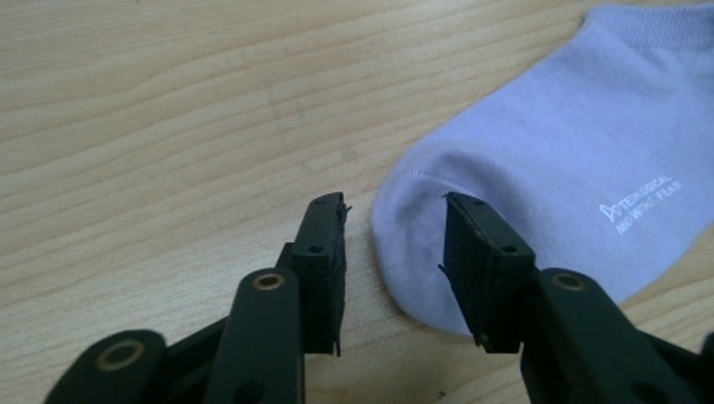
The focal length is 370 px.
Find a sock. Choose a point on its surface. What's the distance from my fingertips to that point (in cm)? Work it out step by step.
Where the fingertips would meet: pixel (388, 226), depth: about 11.4 cm
Sock: pixel (581, 147), depth: about 13.4 cm
Forward = object depth - fingertip depth = 13.4 - 11.4 = 2.0 cm
Right of the fingertips: about 7.3 cm
Down from the fingertips: about -2.8 cm
Straight-line distance = sqrt(forward^2 + right^2 + down^2) = sqrt(2.0^2 + 7.3^2 + (-2.8)^2) = 8.1 cm
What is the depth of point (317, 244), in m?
0.076
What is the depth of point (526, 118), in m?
0.139
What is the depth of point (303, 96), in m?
0.138
